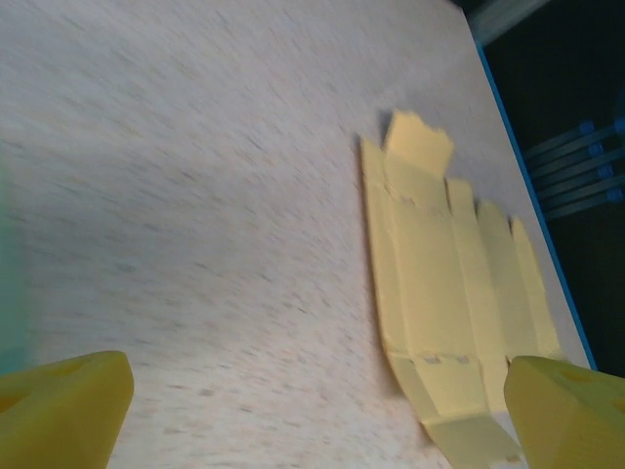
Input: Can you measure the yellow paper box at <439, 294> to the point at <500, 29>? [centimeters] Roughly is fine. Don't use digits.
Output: Fifty-seven centimetres
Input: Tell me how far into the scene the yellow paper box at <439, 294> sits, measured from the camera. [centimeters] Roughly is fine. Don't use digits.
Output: Thirty-five centimetres
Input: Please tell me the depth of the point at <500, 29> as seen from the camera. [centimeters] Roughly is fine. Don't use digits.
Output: Sixty-seven centimetres
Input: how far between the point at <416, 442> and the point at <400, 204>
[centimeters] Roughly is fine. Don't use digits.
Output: Twenty centimetres
